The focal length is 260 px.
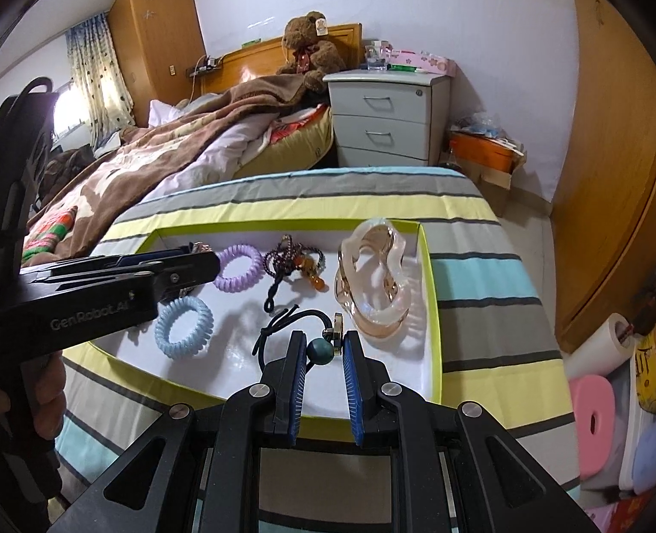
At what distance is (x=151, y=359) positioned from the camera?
16.9 cm

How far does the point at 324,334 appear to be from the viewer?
0.119 metres

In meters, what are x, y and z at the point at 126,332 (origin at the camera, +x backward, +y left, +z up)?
(-0.190, 0.190, -0.061)

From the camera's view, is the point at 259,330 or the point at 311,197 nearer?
the point at 259,330

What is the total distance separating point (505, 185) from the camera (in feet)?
2.793

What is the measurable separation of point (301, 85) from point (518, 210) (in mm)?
1159

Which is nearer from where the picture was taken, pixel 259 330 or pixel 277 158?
pixel 259 330

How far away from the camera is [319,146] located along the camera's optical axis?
0.945 metres

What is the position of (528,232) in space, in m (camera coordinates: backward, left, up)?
(-0.923, -0.897, 0.159)

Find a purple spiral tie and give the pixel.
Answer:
(238, 269)

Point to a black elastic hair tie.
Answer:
(281,320)

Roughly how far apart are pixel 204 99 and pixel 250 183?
1.704 metres

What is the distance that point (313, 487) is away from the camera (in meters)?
0.108

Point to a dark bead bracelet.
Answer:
(290,260)

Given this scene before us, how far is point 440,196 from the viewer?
28.0cm

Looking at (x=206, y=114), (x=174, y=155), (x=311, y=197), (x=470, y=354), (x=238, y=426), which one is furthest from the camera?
(x=206, y=114)

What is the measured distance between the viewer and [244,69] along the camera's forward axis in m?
1.360

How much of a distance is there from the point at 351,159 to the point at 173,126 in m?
0.953

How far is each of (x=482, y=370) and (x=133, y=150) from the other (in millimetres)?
1731

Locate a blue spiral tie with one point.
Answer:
(185, 329)

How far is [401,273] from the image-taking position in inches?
6.39
